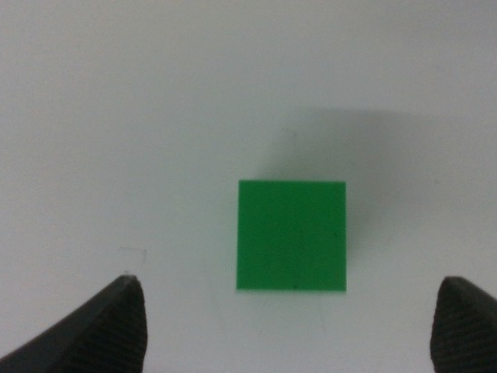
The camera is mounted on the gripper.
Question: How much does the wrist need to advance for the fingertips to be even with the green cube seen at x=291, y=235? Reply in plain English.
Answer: Counting only the direction the gripper points, the green cube seen at x=291, y=235 is ahead of the jaw tips by 3.7 inches.

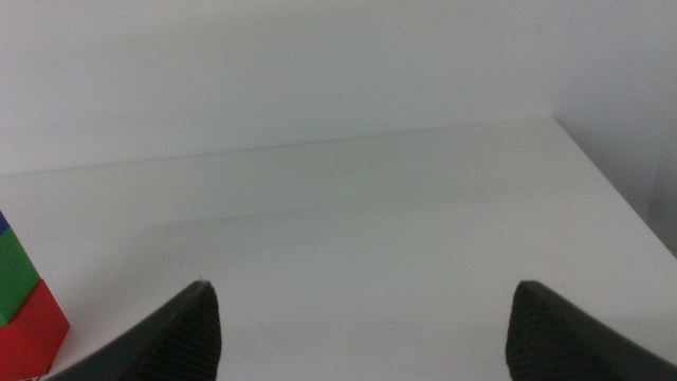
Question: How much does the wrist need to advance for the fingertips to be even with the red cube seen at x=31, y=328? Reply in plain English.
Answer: Counting only the direction the gripper points, the red cube seen at x=31, y=328 is ahead of the jaw tips by 7.3 inches.

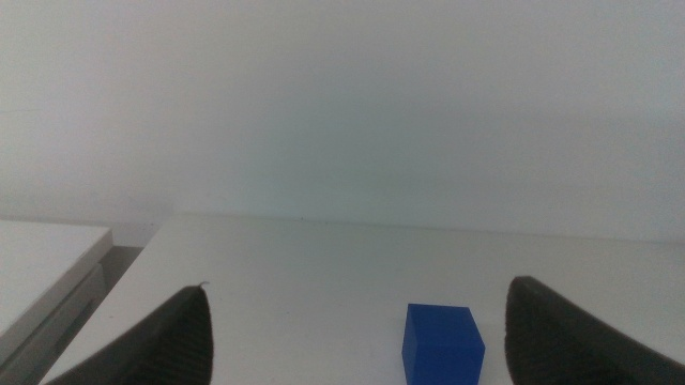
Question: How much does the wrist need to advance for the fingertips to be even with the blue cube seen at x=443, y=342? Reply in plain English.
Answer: Counting only the direction the gripper points, the blue cube seen at x=443, y=342 is ahead of the jaw tips by 7.4 inches.

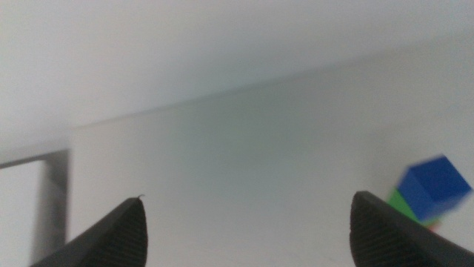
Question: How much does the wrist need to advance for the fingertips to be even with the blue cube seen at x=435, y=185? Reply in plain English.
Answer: Counting only the direction the gripper points, the blue cube seen at x=435, y=185 is ahead of the jaw tips by 9.1 inches.

